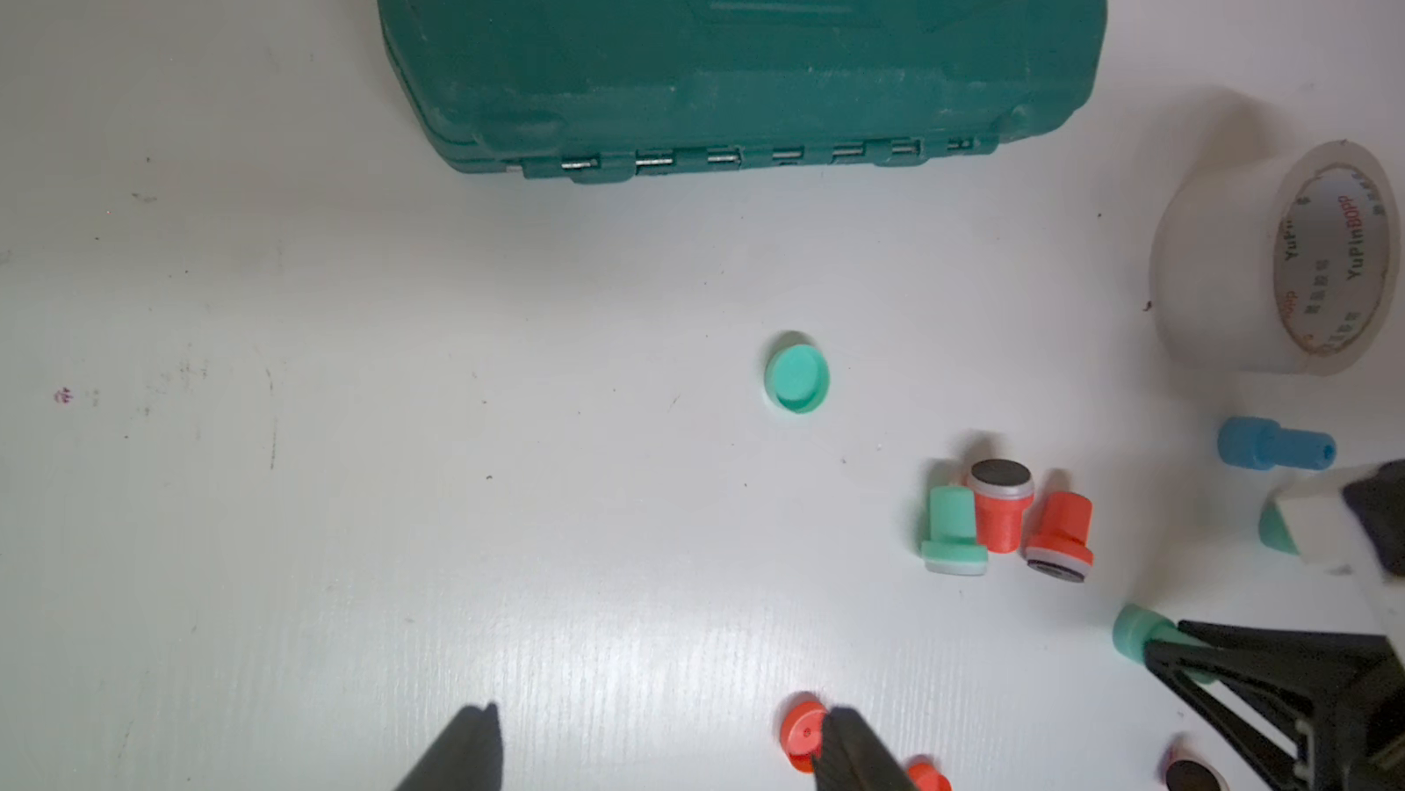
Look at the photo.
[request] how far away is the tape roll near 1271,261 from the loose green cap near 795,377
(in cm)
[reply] 21.6 cm
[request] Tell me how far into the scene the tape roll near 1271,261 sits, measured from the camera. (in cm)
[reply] 25.5 cm
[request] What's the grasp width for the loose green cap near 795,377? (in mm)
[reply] 29 mm
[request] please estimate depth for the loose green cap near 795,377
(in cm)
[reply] 24.3 cm
